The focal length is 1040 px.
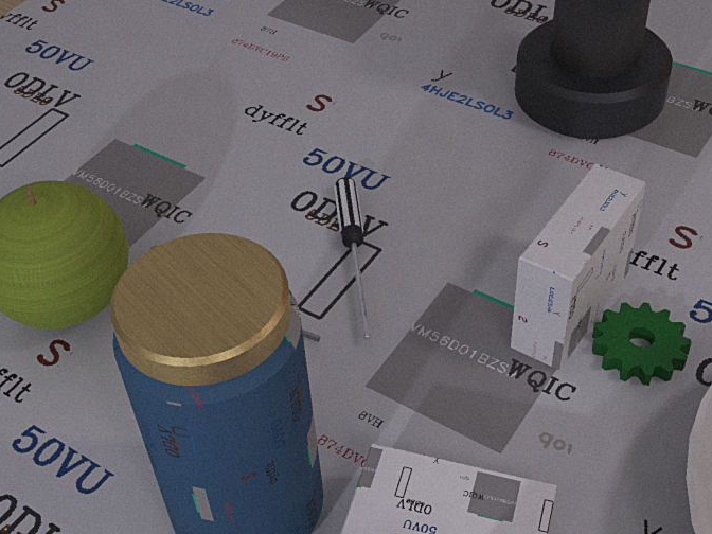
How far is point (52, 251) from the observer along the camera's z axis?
0.52m

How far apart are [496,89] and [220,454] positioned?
38.5 cm

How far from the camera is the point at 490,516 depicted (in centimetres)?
44.5

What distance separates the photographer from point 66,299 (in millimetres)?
525

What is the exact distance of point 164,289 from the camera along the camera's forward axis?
0.38 metres

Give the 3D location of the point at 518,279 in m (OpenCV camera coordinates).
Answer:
(0.078, 0.006, 0.504)

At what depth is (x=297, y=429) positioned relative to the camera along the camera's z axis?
16.19 inches

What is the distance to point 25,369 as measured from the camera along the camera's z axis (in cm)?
54.8

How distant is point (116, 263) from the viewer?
1.771ft

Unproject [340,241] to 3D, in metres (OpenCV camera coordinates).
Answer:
(-0.009, -0.015, 0.603)

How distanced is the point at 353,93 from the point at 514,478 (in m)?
0.33

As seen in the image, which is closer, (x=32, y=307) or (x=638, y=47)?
(x=32, y=307)

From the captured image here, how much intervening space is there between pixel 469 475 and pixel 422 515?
0.03 meters

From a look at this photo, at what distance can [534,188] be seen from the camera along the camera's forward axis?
62.6cm

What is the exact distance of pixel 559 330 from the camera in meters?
0.51

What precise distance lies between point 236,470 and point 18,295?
18.4 centimetres

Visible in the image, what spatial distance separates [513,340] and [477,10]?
31.8cm

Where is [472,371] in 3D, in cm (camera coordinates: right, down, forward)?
(5.9, 5.3, 53.3)

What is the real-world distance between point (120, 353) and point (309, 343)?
179mm
